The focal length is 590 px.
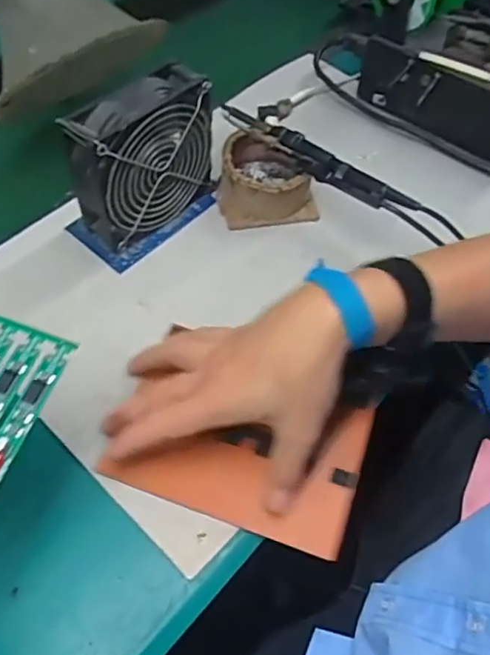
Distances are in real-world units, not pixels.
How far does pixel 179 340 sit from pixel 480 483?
381mm

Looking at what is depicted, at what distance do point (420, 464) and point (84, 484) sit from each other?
37.7 cm

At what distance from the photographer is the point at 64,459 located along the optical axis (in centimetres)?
41.2

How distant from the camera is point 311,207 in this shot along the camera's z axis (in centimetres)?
54.0

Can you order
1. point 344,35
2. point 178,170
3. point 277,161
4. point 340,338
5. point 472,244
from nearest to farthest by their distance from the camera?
point 340,338, point 472,244, point 178,170, point 277,161, point 344,35

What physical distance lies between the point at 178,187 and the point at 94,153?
10.0 cm

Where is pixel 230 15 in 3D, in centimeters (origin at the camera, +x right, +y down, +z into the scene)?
(-1.9, -41.7, 78.2)

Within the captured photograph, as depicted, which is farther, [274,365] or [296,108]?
[296,108]

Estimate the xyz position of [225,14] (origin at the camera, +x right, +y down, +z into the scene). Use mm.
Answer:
(-26, -418, 780)

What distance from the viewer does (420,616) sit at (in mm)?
424

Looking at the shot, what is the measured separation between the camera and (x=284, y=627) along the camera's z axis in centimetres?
56.9

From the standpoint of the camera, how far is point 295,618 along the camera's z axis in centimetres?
57.1

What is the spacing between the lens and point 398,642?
1.394ft

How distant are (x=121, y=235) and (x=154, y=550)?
0.26m

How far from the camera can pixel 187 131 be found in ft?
1.57

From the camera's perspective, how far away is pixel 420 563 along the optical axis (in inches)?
17.96

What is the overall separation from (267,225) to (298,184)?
0.156 ft

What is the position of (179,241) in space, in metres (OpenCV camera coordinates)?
(-0.056, -0.074, 0.505)

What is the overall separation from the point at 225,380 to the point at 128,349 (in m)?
0.14

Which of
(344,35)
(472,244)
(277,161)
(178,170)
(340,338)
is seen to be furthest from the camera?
(344,35)

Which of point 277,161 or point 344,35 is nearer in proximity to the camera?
point 277,161

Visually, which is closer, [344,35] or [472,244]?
[472,244]

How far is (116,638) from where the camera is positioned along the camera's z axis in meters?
0.35
